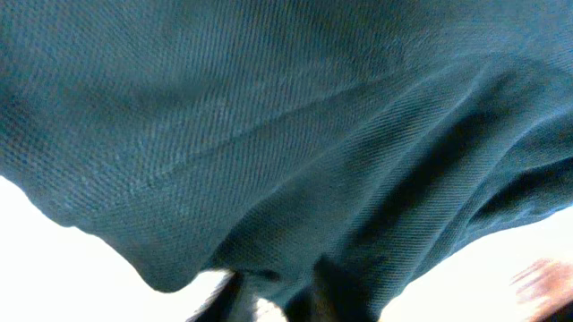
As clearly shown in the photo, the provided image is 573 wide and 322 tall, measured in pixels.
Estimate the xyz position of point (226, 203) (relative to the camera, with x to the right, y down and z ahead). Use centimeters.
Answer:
(-1.7, 1.2, 8.2)

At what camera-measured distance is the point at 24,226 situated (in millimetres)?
68

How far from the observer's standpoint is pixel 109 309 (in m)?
0.087

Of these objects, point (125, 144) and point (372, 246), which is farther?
point (372, 246)

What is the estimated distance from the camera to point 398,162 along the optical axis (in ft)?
0.362

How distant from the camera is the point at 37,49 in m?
0.056

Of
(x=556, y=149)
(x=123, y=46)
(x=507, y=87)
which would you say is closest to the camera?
(x=123, y=46)

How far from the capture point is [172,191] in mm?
73

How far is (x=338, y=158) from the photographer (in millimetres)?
99

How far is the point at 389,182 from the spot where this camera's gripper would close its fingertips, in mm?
53

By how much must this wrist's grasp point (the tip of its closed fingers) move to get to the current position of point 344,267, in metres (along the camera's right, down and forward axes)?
(0.025, 0.010, 0.026)

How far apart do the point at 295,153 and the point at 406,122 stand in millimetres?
43

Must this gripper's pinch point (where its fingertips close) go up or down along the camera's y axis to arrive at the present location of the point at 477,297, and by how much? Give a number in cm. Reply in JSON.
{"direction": "down", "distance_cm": 5.2}

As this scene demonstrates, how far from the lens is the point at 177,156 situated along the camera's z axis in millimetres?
71

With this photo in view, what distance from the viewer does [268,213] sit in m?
0.096

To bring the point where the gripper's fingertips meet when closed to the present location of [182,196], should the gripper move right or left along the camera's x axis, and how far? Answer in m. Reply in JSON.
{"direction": "left", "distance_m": 0.026}

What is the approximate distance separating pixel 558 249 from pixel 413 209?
0.155 m

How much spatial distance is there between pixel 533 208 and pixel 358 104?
0.426 ft

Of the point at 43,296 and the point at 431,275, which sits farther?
the point at 431,275

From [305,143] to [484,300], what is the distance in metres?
0.186

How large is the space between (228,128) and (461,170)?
0.324ft

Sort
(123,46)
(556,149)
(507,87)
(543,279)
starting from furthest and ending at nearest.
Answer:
(543,279), (556,149), (507,87), (123,46)

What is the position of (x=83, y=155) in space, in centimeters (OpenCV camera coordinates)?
(-4.5, -0.1, 6.4)

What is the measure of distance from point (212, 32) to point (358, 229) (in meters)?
0.091

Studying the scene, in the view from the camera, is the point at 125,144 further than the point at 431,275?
No

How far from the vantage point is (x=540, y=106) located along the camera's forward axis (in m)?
0.120

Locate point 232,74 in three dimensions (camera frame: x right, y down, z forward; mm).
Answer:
(-13, -21, 71)
